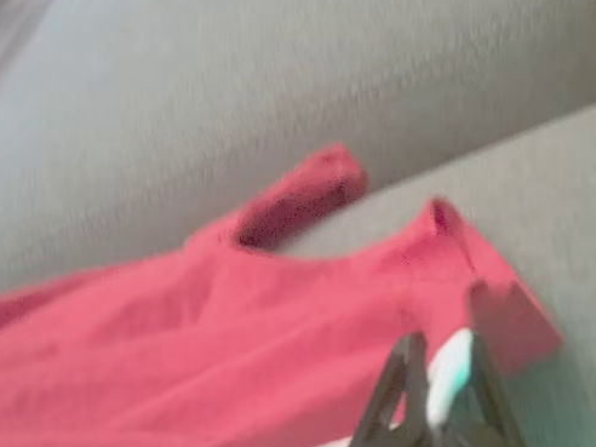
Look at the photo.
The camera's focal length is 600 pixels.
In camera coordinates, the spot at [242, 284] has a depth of 213 millimetres.
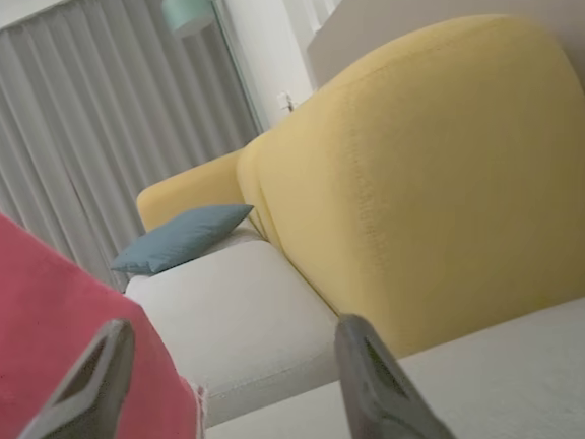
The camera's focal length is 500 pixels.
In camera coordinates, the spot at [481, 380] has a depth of 410 millimetres.
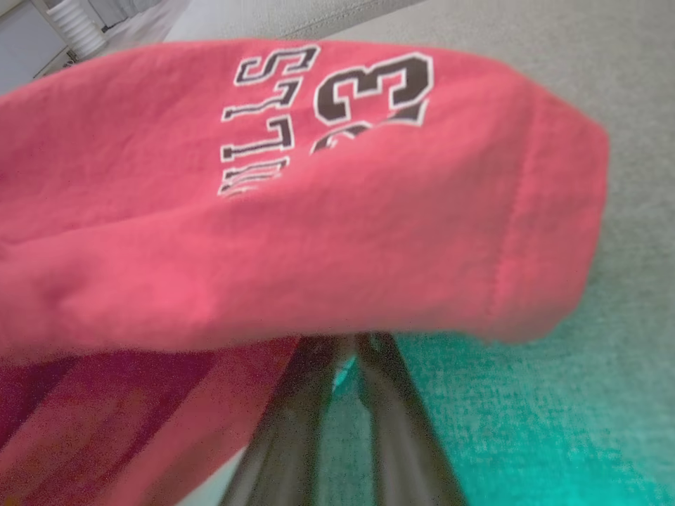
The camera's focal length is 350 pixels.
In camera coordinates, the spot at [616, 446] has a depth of 67 millimetres.
